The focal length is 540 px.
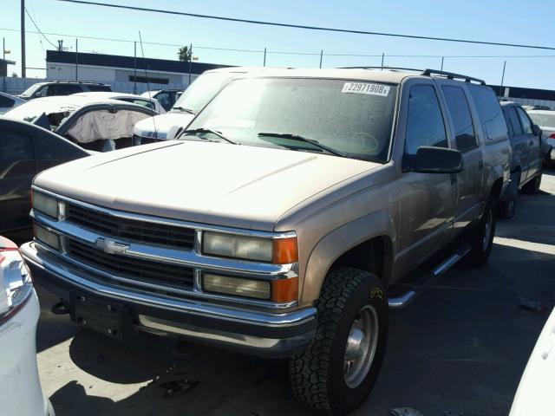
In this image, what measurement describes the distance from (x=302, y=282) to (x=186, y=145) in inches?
67.1

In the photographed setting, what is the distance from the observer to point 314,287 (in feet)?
8.98

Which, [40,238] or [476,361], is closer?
[40,238]

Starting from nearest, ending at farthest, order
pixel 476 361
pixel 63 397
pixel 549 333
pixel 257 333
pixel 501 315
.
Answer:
pixel 549 333
pixel 257 333
pixel 63 397
pixel 476 361
pixel 501 315

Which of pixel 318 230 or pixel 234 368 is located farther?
pixel 234 368

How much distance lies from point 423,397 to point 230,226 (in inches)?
73.6

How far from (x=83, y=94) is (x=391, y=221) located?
780 cm

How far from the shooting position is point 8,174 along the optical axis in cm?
479

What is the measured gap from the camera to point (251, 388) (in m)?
3.50

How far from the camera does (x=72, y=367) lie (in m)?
3.66

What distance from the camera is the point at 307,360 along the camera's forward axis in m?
2.88

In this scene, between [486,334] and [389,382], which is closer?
[389,382]

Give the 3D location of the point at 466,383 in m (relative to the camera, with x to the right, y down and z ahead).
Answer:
(1.29, 1.20, 3.72)

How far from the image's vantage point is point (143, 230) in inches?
110

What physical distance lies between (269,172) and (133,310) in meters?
1.07

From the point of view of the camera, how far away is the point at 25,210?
4.84 meters

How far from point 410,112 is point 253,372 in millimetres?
2153

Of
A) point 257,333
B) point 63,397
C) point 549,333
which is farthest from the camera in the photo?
point 63,397

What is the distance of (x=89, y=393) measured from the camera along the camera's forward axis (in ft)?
11.0

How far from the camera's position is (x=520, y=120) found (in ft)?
34.6

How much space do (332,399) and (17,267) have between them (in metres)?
1.78

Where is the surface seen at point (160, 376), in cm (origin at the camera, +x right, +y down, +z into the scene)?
(-77, 112, 360)

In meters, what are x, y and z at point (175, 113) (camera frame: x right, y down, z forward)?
(-1.69, -1.56, 8.98)
